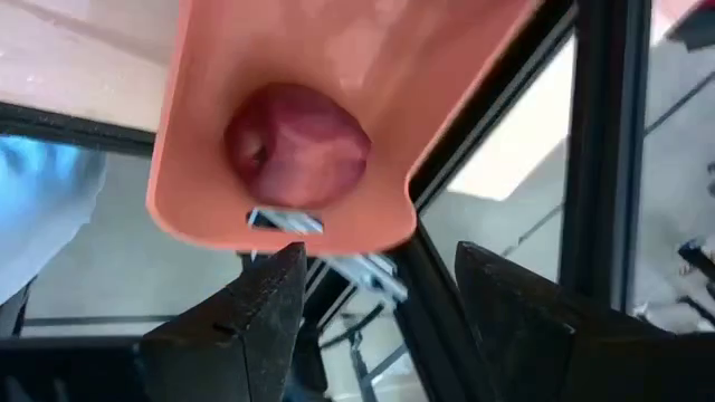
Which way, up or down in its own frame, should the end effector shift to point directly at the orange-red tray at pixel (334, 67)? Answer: up
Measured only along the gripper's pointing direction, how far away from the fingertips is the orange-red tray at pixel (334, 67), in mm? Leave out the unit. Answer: 140
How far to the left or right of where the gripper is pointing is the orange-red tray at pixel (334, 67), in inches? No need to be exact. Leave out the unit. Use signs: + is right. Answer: -1
